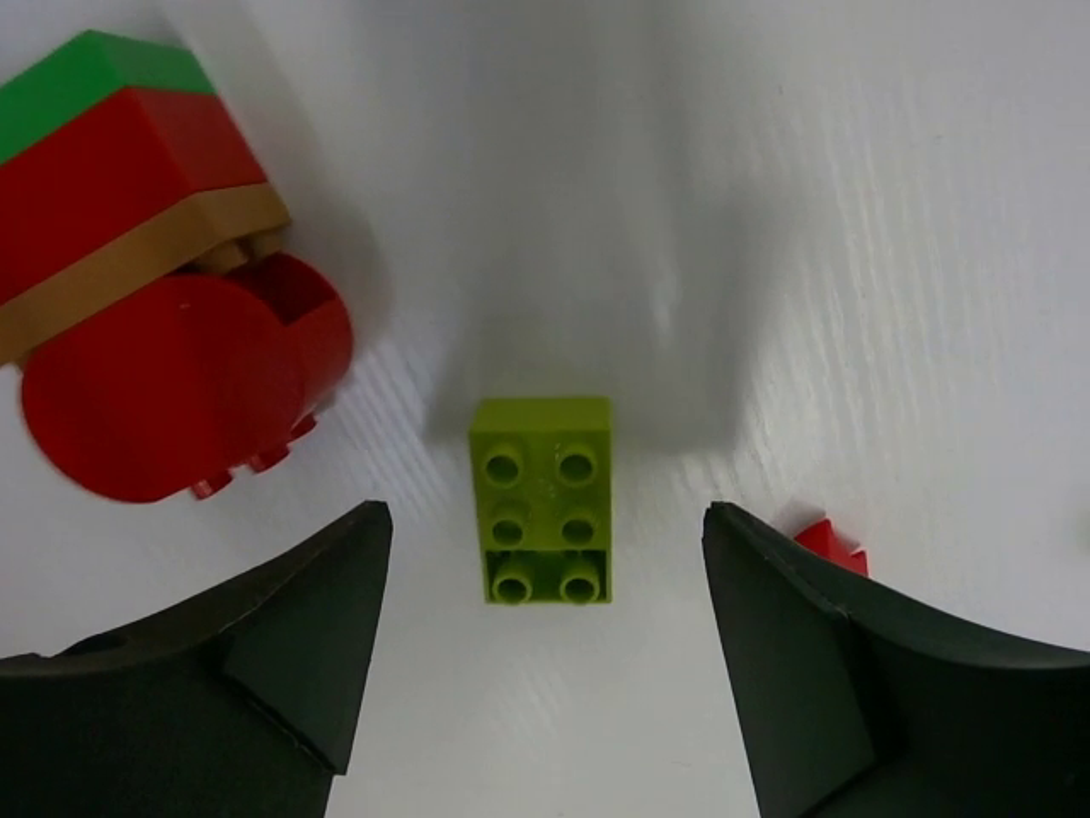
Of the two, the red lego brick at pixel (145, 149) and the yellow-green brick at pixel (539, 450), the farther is the yellow-green brick.
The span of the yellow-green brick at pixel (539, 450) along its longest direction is 0.05 meters.
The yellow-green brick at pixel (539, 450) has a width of 0.03 meters.
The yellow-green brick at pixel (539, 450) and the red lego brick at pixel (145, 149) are 0.09 meters apart.
